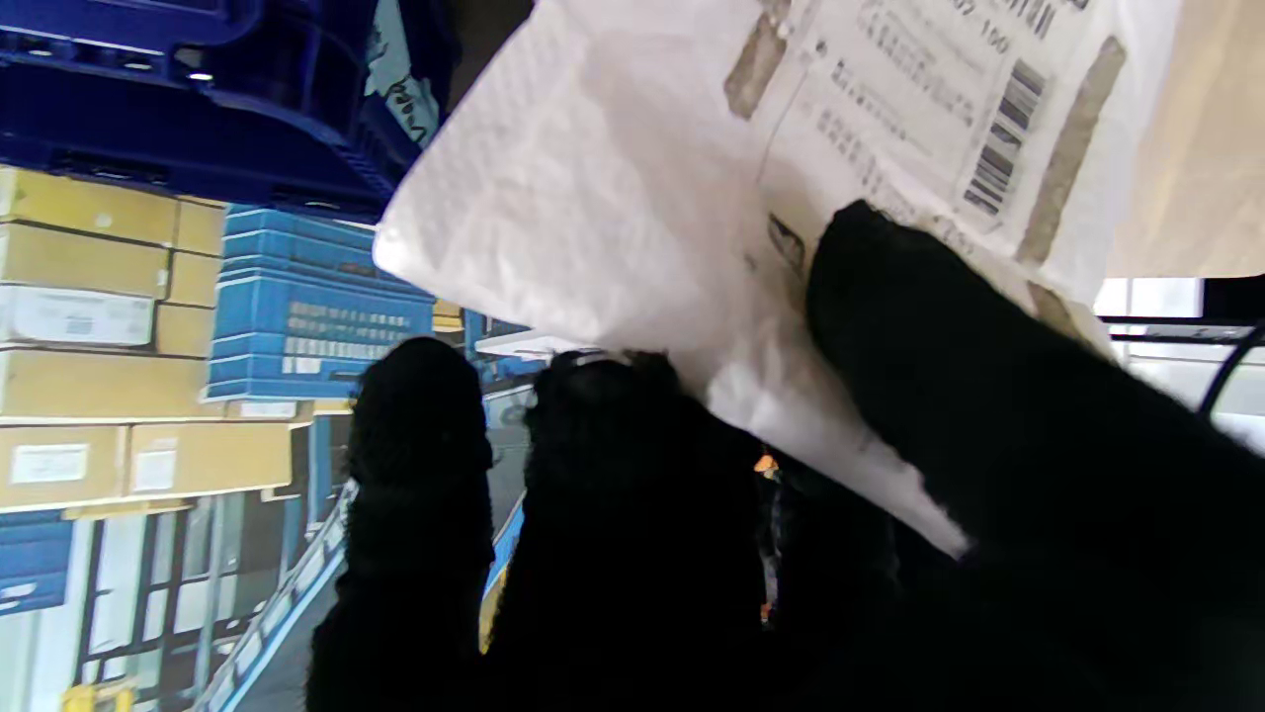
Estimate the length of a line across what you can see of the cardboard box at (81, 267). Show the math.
True span ≈ 3.7 cm
Opposite edges: (79, 287), (86, 236)
Span in pixels = sqrt((86 - 79)^2 + (287 - 236)^2) = 51 px
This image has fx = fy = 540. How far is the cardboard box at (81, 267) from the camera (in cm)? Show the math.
Distance from the camera = focal length * true span / span in pixels = 540 * 3.7 / 51 = 39.2 cm
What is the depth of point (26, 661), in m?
0.340
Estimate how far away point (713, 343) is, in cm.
9.1
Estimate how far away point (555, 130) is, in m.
0.094
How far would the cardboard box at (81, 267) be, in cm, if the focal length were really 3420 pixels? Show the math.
Distance from the camera = focal length * true span / span in pixels = 3420 * 3.7 / 51 = 248.1 cm
